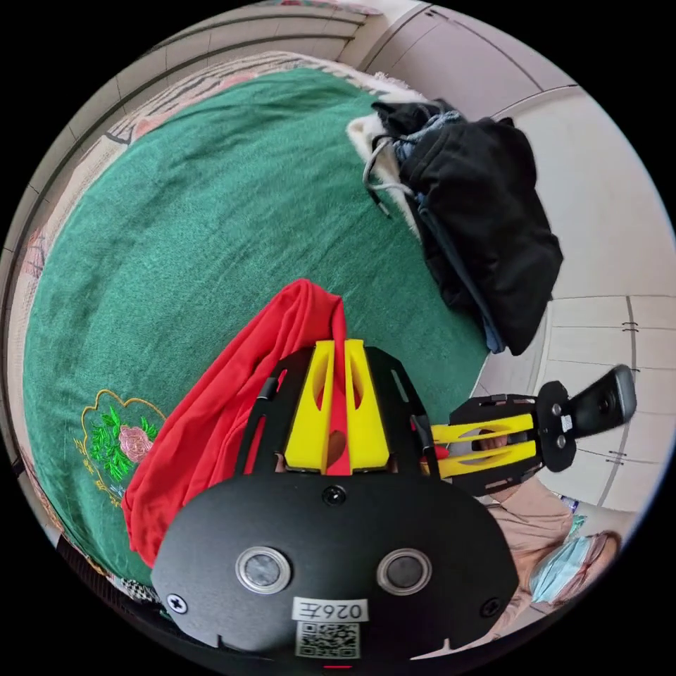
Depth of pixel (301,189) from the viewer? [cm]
Looks like 23.9 centimeters.
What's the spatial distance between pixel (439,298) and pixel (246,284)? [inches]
Just about 13.5 inches.
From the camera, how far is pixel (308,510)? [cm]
Close to 4.3 centimeters.
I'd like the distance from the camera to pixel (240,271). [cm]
The camera is 22.3 centimeters from pixel (240,271).
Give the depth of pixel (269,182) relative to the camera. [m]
0.221 meters.
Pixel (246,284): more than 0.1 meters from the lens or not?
yes
